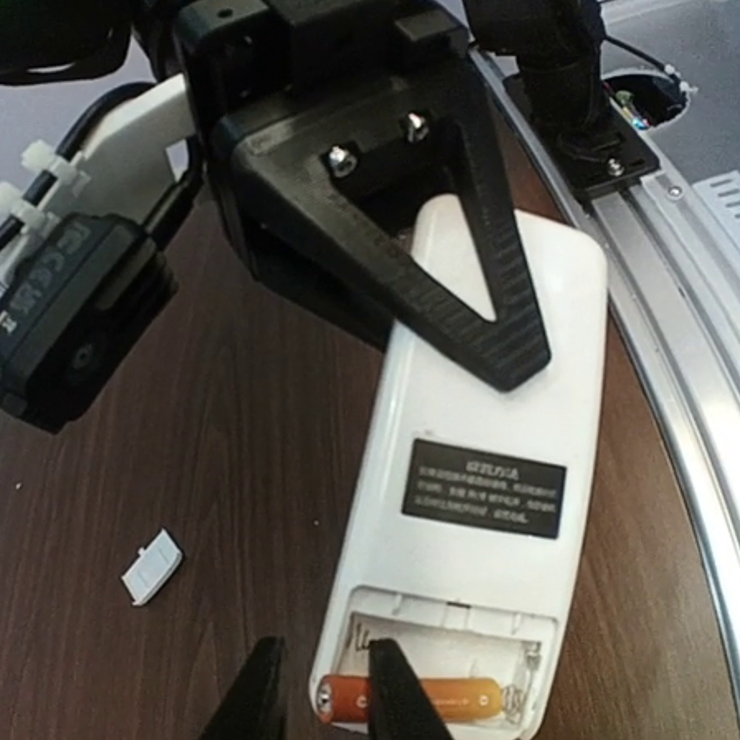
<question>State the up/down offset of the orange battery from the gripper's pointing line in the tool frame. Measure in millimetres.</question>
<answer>down: 19 mm</answer>
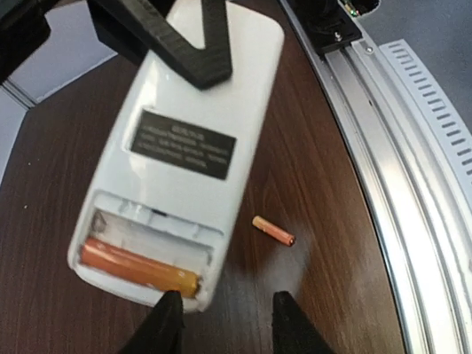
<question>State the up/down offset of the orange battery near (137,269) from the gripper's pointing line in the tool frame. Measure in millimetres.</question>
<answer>up: 10 mm</answer>
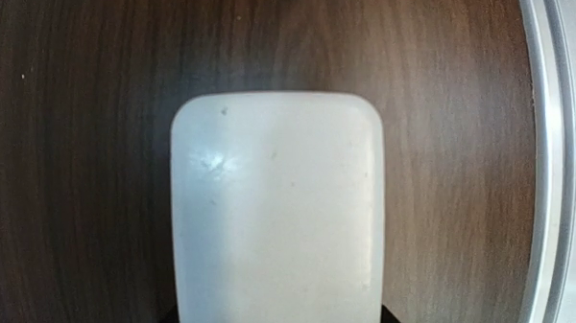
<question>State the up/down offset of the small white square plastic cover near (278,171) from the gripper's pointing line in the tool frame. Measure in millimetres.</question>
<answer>up: 54 mm</answer>
